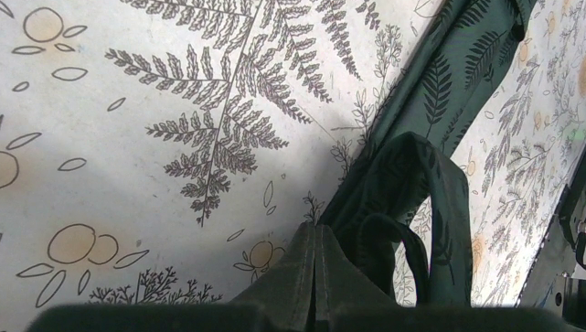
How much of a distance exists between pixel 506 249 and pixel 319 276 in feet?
0.825

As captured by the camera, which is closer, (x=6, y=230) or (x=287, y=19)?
(x=6, y=230)

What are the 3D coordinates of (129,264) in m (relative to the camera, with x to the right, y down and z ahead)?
(-0.046, 0.028, 0.113)

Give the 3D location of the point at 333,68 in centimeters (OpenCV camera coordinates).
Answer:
(1.5, -3.7, 14.8)

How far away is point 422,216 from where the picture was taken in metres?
0.203

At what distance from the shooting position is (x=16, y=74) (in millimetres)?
92

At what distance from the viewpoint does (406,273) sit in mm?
201

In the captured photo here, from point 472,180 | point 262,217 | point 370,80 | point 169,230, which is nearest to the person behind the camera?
point 169,230

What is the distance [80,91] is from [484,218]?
0.241 meters

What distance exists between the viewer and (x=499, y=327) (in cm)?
3.1

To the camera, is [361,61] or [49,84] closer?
[49,84]

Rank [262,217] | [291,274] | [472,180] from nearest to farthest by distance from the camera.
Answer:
1. [291,274]
2. [262,217]
3. [472,180]

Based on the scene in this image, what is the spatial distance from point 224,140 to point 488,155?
18.5cm

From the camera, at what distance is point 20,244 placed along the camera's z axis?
0.097 meters

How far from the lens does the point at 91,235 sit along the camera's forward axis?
106 mm

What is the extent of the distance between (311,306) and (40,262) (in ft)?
0.229

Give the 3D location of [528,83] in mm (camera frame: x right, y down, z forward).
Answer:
(163, -57, 260)

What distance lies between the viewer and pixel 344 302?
76mm

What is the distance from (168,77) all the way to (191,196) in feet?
0.115

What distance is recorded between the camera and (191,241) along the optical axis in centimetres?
12.4

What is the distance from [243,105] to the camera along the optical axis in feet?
0.418

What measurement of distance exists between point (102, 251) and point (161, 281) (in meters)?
0.020

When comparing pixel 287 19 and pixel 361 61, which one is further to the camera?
pixel 361 61
